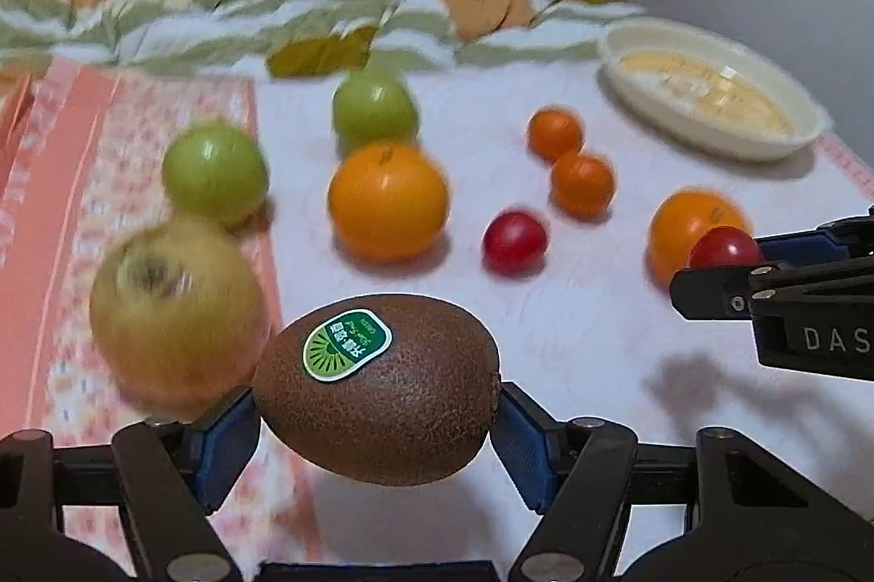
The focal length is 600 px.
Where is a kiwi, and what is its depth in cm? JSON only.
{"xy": [377, 388], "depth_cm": 12.6}
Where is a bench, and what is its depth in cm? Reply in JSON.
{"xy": [602, 336], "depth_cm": 25.9}
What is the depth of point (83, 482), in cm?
9.2
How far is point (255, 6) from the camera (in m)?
0.983
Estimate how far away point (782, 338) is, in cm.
12.7
